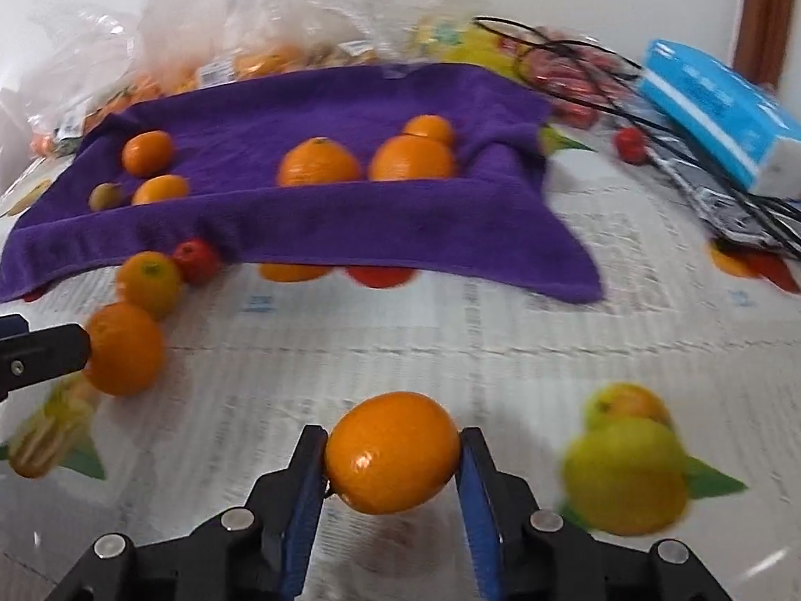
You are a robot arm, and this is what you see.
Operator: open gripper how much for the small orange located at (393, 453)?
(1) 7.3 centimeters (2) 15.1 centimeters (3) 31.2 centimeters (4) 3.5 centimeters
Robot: 4
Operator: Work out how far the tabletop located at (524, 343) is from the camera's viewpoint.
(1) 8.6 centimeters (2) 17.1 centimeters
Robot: 2
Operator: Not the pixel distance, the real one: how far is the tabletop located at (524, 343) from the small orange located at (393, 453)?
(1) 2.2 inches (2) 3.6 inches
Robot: 2
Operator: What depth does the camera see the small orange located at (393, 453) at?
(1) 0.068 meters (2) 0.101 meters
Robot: 2
